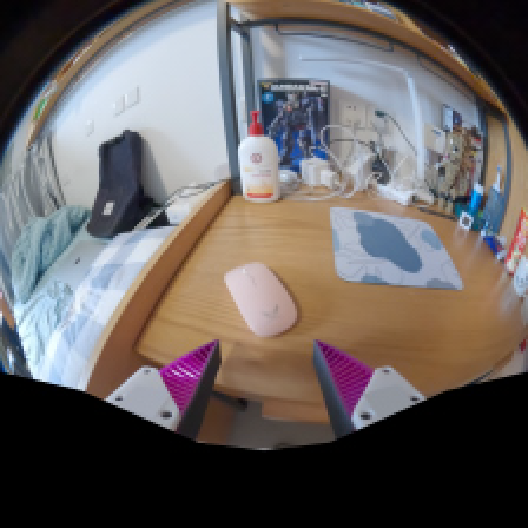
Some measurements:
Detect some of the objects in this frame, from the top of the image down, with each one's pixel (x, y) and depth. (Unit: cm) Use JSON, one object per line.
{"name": "robot model kit box", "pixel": [295, 111], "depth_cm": 43.9}
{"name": "white power adapter", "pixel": [312, 168], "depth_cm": 48.1}
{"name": "white lotion pump bottle", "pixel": [260, 177], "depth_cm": 40.6}
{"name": "white power adapter", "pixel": [328, 177], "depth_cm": 47.0}
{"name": "white power strip", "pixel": [387, 192], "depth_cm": 45.1}
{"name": "black backpack", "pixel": [121, 203], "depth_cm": 66.8}
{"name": "gray mouse pad", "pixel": [375, 248], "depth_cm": 31.6}
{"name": "pink computer mouse", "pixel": [265, 305], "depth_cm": 23.3}

